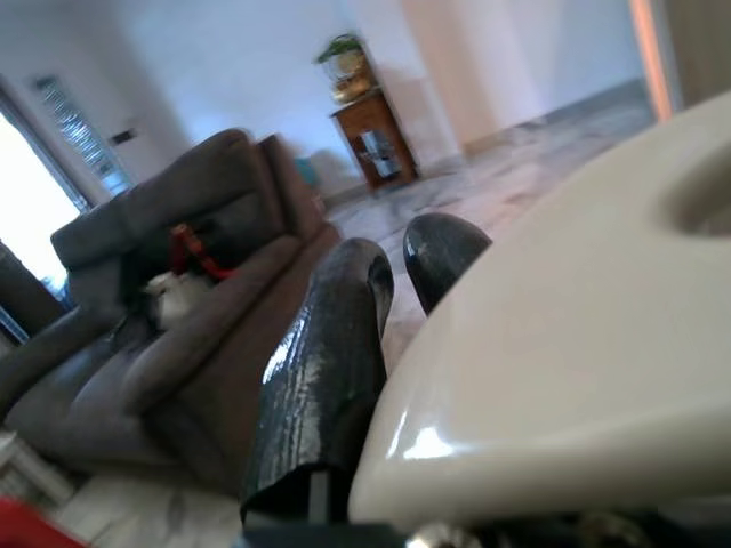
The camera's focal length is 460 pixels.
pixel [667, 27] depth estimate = 98 centimeters
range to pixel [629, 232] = 7 centimeters
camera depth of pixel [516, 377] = 7 centimeters
